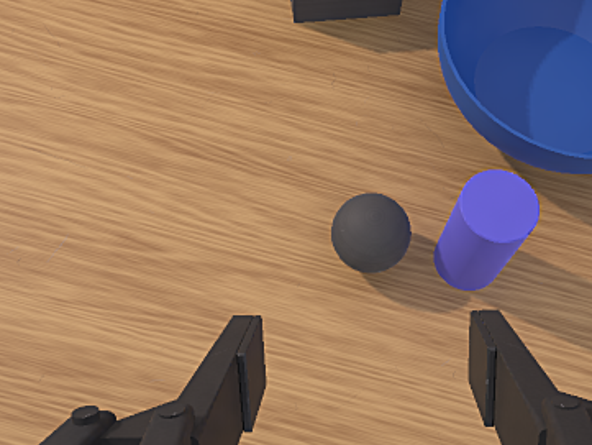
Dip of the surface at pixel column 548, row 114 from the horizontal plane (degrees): 0
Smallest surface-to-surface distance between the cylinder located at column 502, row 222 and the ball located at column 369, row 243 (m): 0.016
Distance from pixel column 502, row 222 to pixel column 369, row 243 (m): 0.067
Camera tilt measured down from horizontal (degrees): 65
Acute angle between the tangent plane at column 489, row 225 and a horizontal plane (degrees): 0
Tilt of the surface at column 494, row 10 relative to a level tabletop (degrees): 44
